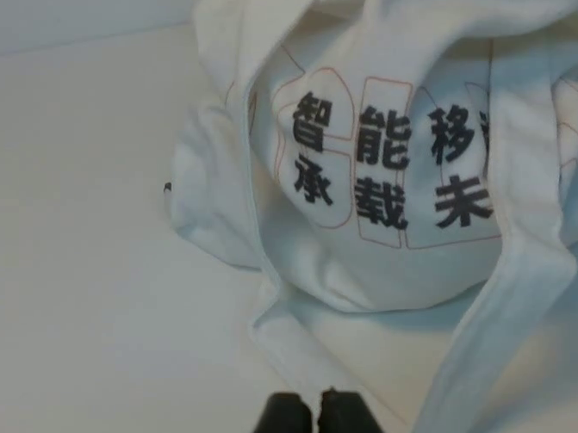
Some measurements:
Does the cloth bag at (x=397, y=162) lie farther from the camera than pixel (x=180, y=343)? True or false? false
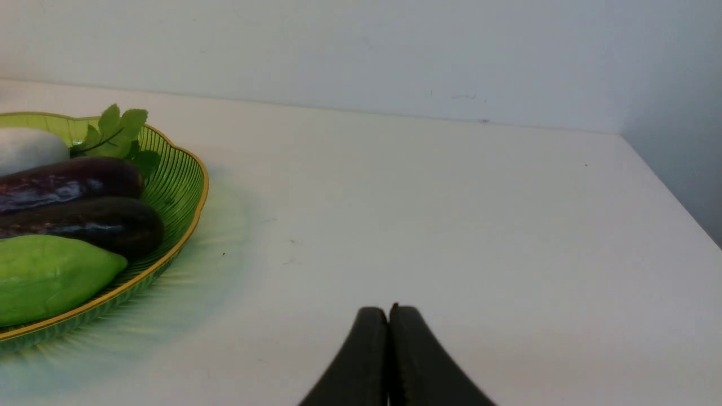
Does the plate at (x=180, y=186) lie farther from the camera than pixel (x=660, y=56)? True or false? false
